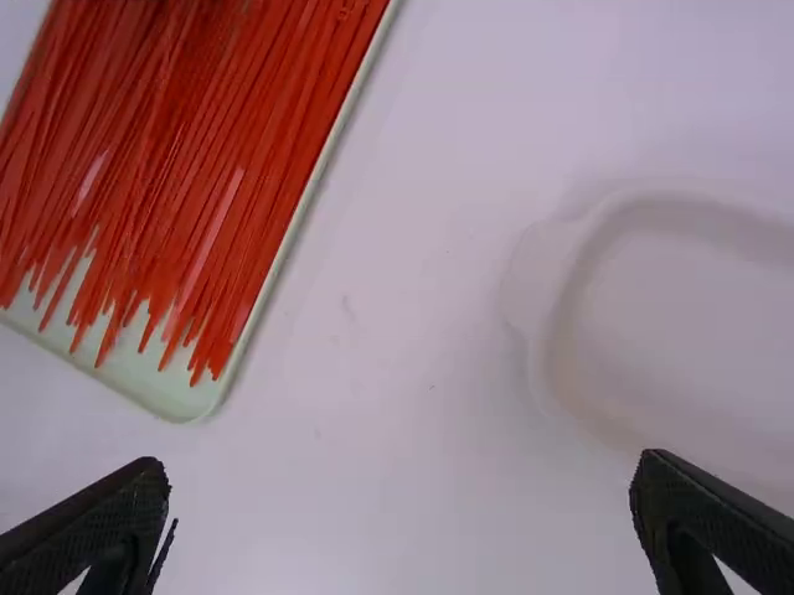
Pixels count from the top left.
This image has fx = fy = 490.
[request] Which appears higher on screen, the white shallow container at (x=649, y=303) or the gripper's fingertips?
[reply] In the frame, the white shallow container at (x=649, y=303) appears higher than the gripper's fingertips.
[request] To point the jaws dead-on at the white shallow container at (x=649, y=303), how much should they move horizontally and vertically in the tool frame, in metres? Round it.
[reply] The sideways and vertical offset from the gripper's axis to the white shallow container at (x=649, y=303) is 0.14 metres to the right and 0.05 metres down.
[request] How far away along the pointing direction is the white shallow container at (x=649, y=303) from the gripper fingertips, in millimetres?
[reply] Looks like 176 millimetres.
